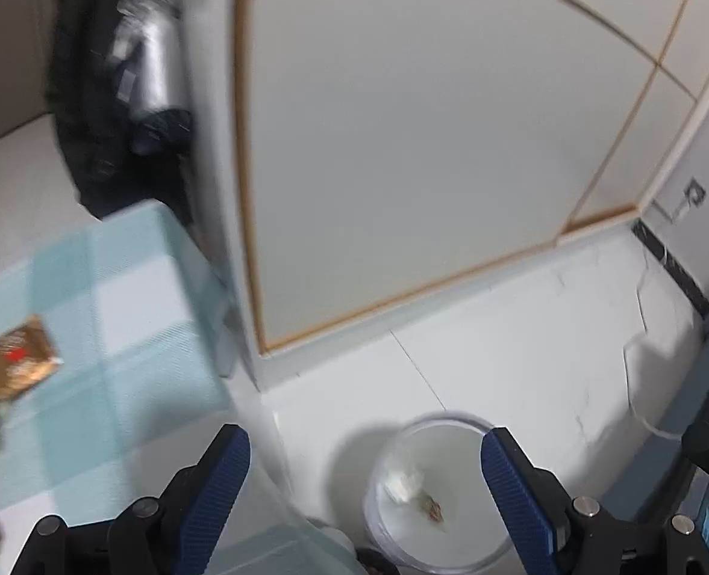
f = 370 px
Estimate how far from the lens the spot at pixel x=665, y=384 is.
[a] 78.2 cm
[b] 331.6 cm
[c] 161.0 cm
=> a
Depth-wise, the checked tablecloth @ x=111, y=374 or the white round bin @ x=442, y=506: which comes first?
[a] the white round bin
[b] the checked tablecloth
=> b
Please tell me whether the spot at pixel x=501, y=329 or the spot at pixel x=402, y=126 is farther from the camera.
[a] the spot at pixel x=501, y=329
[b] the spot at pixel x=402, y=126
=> a
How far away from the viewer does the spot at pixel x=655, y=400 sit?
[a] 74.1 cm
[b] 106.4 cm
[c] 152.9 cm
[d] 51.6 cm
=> a
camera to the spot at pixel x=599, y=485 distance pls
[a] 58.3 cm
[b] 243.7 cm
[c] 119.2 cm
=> a
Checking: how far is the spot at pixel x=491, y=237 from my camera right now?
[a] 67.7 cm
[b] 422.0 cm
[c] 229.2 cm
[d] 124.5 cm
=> a
